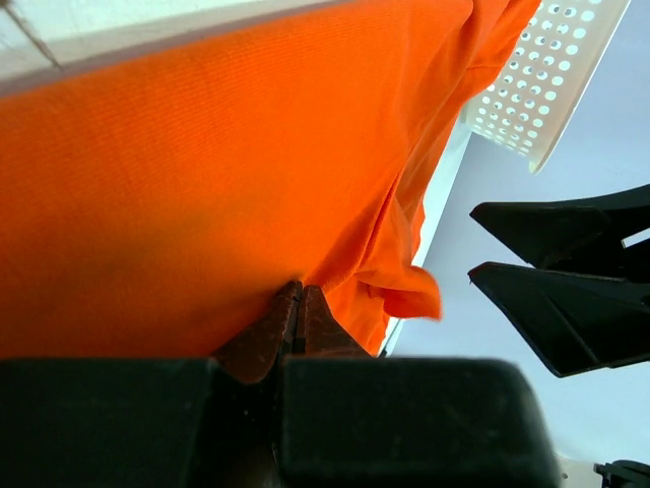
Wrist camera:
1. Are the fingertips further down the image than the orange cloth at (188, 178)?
yes
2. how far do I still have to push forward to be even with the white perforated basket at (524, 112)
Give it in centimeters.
24.0 cm
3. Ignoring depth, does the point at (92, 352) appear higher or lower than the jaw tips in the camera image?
lower
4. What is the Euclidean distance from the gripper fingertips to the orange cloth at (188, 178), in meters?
0.080 m
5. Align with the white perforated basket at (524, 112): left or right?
right
